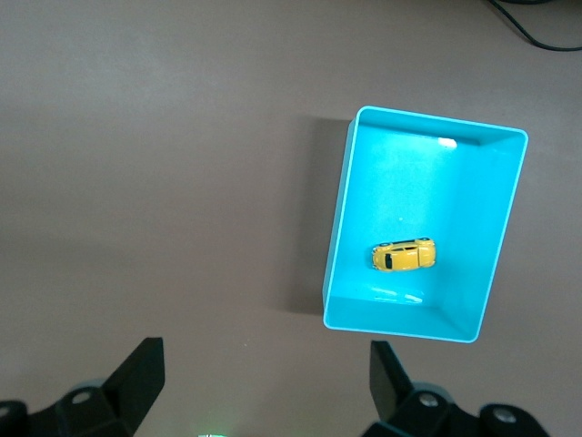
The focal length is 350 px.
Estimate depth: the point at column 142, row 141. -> 55.8 centimetres
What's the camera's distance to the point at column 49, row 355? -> 62.1 centimetres
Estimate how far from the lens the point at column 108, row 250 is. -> 58.9 centimetres
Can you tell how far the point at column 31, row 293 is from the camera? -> 59.8 centimetres
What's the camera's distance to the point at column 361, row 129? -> 56.7 centimetres
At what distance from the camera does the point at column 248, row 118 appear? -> 55.7 centimetres
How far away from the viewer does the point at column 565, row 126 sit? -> 57.5 centimetres
